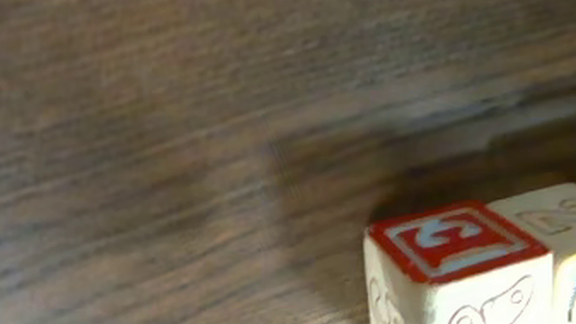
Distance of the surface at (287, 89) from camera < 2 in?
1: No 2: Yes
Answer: 1
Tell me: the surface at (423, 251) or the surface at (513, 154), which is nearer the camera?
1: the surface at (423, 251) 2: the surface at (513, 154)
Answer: 1
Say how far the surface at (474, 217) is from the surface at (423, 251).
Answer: 0.7 in
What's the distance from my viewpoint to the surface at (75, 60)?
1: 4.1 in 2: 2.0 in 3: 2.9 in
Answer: 1
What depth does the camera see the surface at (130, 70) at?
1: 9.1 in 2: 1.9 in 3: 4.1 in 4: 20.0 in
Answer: 3
